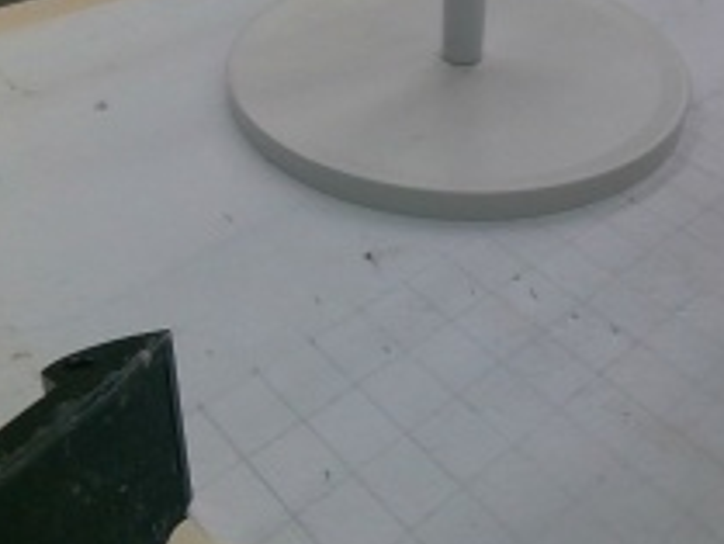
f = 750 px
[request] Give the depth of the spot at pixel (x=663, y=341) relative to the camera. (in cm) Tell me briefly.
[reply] The camera is separated from the spot at pixel (x=663, y=341) by 23.3 cm.
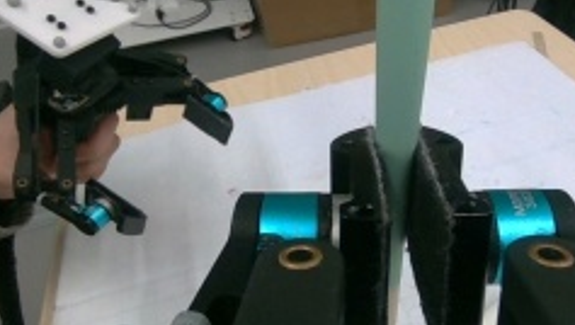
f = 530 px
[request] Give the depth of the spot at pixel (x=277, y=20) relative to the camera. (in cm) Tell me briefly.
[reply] The camera is separated from the spot at pixel (x=277, y=20) by 194.0 cm.
